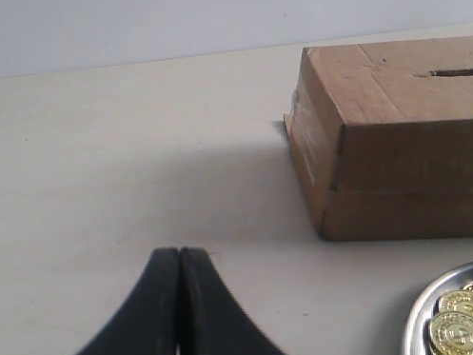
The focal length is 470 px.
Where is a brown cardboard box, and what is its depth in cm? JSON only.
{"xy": [386, 117], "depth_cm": 30.3}
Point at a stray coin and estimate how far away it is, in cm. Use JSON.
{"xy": [467, 302], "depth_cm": 28.8}
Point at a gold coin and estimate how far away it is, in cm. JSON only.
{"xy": [457, 333], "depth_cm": 27.2}
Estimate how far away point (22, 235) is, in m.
0.401
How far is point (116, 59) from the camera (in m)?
0.677
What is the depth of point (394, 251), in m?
0.351
